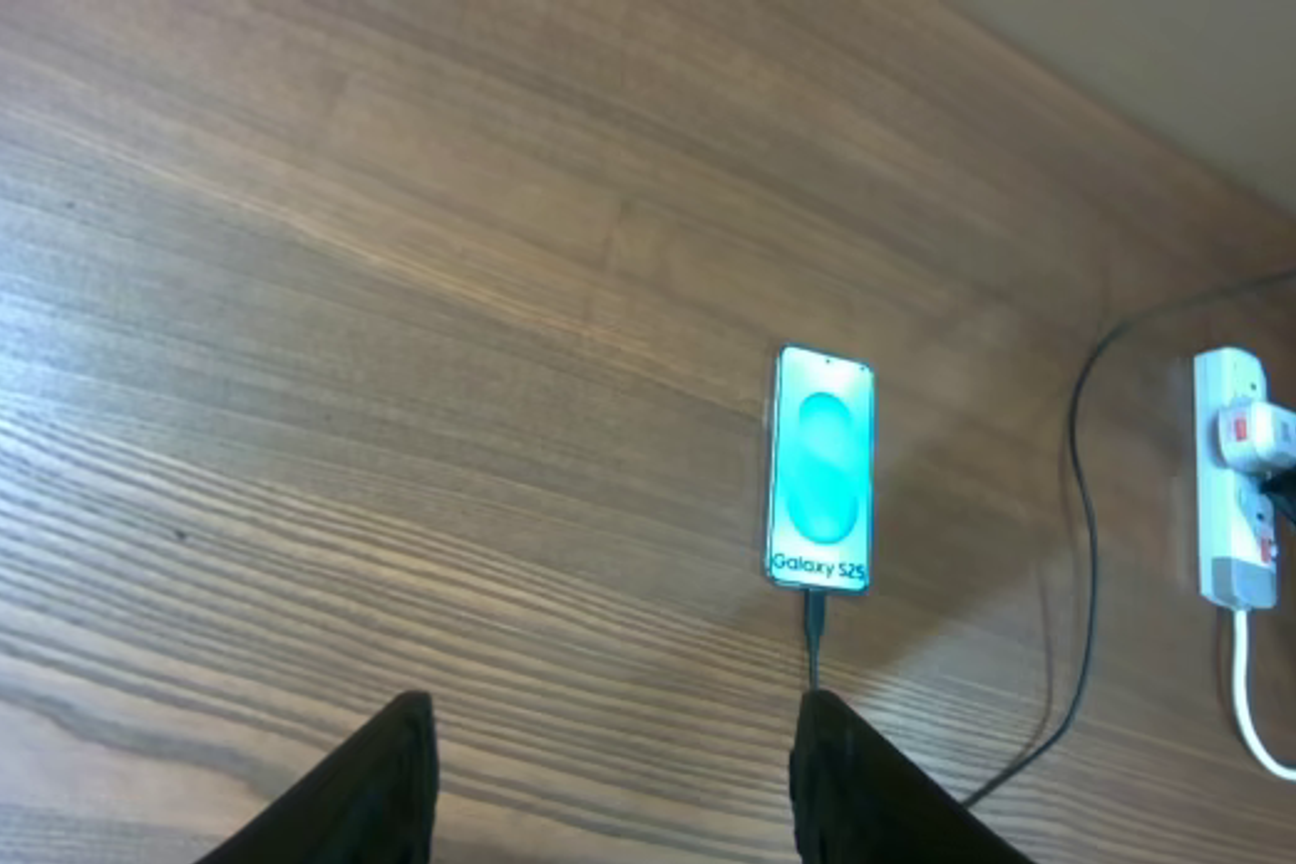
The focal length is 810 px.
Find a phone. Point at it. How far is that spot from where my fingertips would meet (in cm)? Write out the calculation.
Where the fingertips would meet: pixel (614, 733), depth ≈ 9.5 cm
Phone: pixel (823, 423), depth ≈ 49.2 cm
Forward = object depth − fingertip depth = 49.2 − 9.5 = 39.7 cm
Right of the fingertips ≈ 12.3 cm
Down from the fingertips ≈ -4.9 cm
Straight-line distance = √(forward² + right² + down²) = √(39.7² + 12.3² + (-4.9)²) = 41.8 cm
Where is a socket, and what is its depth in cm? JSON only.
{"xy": [1230, 376], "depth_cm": 63.3}
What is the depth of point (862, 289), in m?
0.533
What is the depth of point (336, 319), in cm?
40.0
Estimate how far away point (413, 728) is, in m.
0.082
